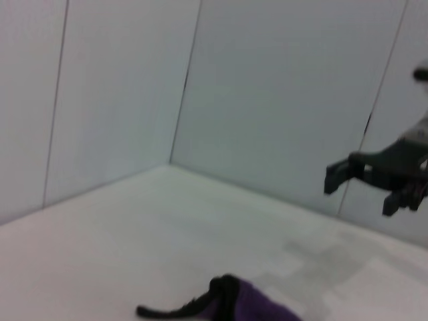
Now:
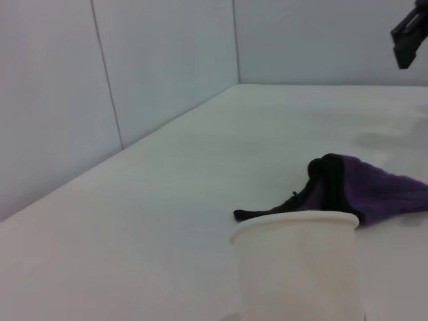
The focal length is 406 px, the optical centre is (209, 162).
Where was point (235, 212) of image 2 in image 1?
[137, 307]
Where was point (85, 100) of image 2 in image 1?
[23, 157]
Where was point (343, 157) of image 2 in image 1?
[240, 281]
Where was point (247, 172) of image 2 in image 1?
[157, 264]
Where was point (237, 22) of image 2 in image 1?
[182, 111]
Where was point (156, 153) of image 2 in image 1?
[75, 221]
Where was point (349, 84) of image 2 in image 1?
[262, 193]
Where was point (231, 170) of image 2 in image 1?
[143, 259]
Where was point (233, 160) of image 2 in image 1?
[147, 247]
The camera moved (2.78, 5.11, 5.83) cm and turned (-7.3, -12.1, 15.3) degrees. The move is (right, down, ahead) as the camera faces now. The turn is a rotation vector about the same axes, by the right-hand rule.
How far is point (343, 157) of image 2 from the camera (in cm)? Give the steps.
Match in image 1: (240, 281)
Lens distortion: small
Corrected for the turn = (240, 281) rotated by (7.3, 12.1, -15.3) degrees = (351, 207)
Disparity in y = 207 − 157 = 50 px
Pixels from centre = 207 − 162 = 45 px
Depth = (focal length × move down − pixels from centre × move ahead) ÷ disparity = (406 × 5.11 − 45 × 5.83) ÷ 50 = (2074.66 − 262.35) ÷ 50 = 1812.31 ÷ 50 = 36.2 cm
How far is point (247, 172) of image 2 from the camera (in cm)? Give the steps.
Match in image 1: (157, 264)
Lens distortion: small
Corrected for the turn = (157, 264) rotated by (7.3, 12.1, -15.3) degrees = (264, 209)
Disparity in y = 209 − 172 = 37 px
Pixels from centre = 209 − 162 = 47 px
Depth = (focal length × move down − pixels from centre × move ahead) ÷ disparity = (406 × 5.11 − 47 × 5.83) ÷ 37 = (2074.66 − 274.01) ÷ 37 = 1800.65 ÷ 37 = 48.7 cm
